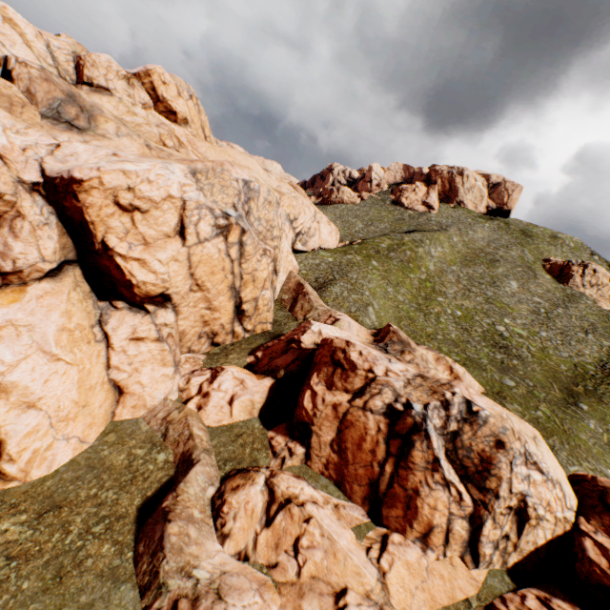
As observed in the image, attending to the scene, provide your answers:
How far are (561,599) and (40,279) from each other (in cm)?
3154

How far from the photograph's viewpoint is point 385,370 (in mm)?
21062

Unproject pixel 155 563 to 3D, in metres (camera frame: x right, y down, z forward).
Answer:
(-6.08, 10.54, 12.42)

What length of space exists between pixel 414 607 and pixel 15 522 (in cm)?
1770

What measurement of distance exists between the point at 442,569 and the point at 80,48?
206ft

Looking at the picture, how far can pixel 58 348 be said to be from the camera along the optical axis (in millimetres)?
17094

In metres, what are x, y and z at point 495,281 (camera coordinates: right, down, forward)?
(34.56, -4.24, 55.44)

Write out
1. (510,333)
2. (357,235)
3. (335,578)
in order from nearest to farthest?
(335,578), (510,333), (357,235)

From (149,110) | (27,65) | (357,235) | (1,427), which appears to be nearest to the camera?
(1,427)

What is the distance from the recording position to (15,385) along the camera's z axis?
15203 mm

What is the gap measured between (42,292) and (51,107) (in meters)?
16.9

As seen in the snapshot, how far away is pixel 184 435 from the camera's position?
1866 cm

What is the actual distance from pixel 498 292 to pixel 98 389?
5773 cm

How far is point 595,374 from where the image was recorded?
3569 centimetres

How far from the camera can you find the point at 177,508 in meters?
14.2

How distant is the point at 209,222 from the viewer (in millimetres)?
23109

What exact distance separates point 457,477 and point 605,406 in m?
26.0

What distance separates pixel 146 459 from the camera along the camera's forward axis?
56.1 feet

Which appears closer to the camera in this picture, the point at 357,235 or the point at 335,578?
the point at 335,578

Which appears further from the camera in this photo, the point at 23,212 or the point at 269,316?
the point at 269,316

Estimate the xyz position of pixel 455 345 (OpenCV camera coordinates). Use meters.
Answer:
(18.87, 5.09, 38.34)

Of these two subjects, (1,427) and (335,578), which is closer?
(335,578)

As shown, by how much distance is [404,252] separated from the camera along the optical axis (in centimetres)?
5397
